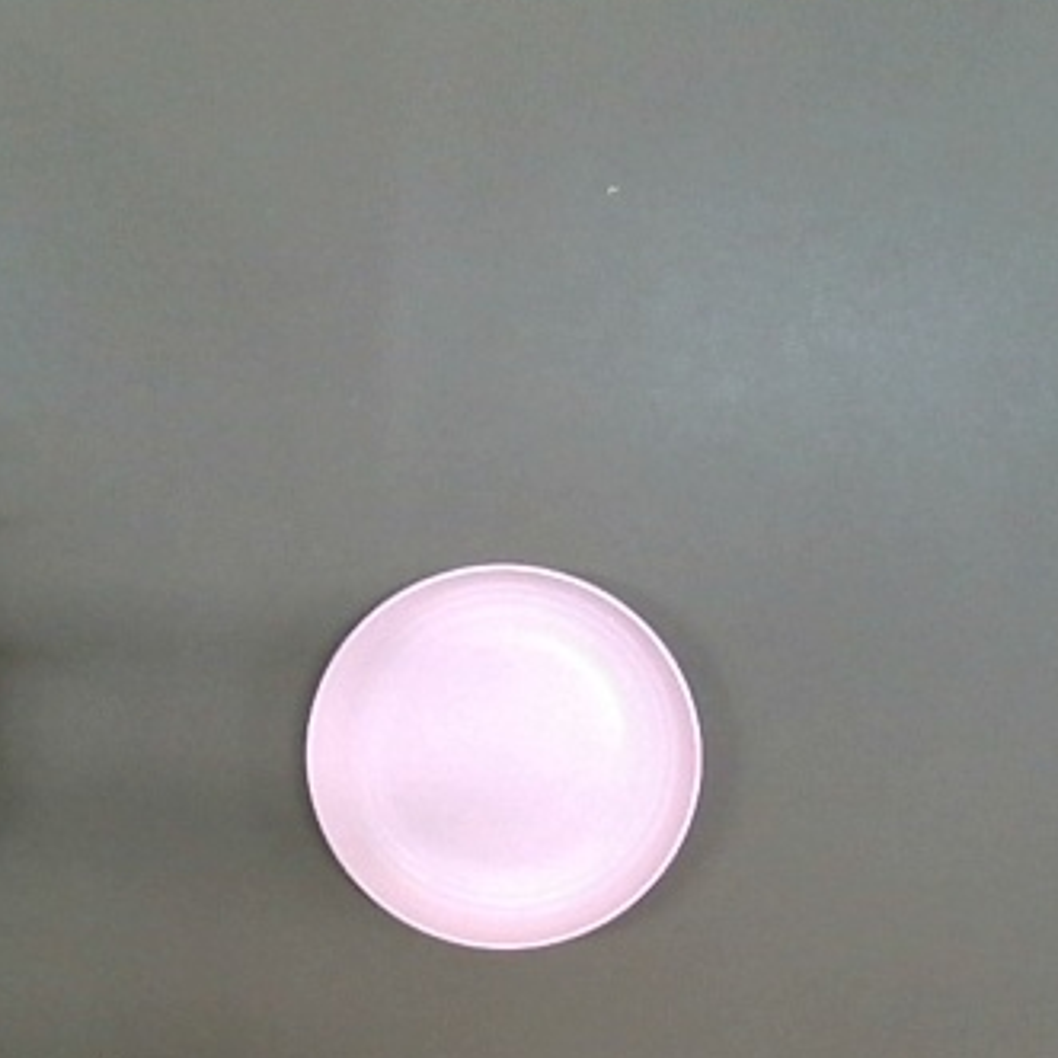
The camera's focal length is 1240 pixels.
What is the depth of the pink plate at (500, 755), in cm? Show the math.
Actual span ~ 19.9 cm
Opposite edges: (305, 759), (701, 759)
Span in the image = 701 - 305 = 396 px
Depth = focal length * actual span / span in the image = 1240 * 19.9 / 396 = 62.3 cm
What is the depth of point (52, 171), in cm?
59.8
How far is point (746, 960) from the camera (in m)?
0.66
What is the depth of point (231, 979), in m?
0.66
